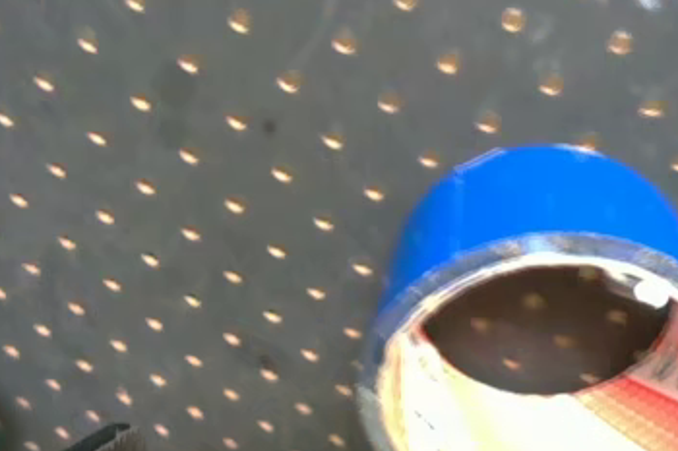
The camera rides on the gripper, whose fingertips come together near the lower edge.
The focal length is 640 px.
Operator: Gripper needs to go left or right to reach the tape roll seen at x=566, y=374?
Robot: right
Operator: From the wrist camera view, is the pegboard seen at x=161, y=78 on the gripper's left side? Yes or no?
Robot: Yes.
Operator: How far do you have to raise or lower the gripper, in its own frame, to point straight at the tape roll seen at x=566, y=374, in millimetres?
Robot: down 59
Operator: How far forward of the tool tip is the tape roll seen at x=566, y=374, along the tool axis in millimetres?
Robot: 84
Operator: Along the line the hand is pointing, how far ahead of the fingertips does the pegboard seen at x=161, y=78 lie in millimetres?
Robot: 89
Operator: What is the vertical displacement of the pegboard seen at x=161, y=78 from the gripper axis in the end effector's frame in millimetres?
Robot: up 33
